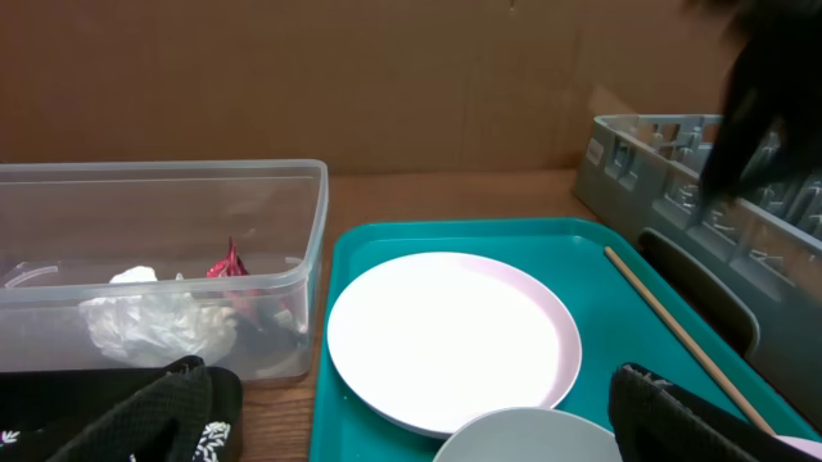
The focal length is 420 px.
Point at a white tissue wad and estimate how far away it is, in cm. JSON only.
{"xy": [152, 327], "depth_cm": 24.4}
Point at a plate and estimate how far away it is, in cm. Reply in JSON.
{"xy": [455, 345], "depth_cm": 31.7}
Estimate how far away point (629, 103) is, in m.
0.60
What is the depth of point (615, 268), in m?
0.41
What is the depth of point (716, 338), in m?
0.32
